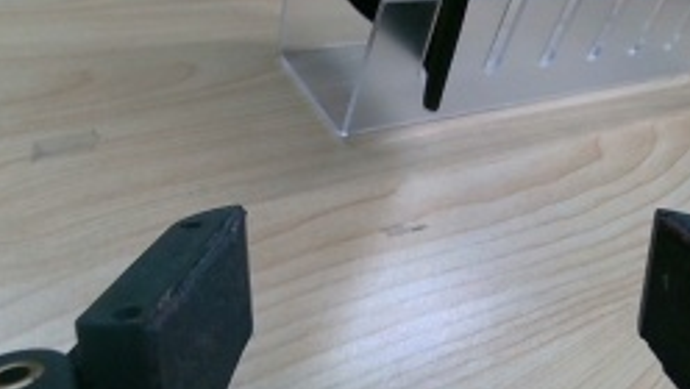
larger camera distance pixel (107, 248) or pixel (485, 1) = pixel (485, 1)
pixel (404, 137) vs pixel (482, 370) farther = pixel (404, 137)
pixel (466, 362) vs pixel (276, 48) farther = pixel (276, 48)
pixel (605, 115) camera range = 33 centimetres
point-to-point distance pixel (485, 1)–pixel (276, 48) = 11 centimetres
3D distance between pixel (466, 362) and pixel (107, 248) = 12 centimetres
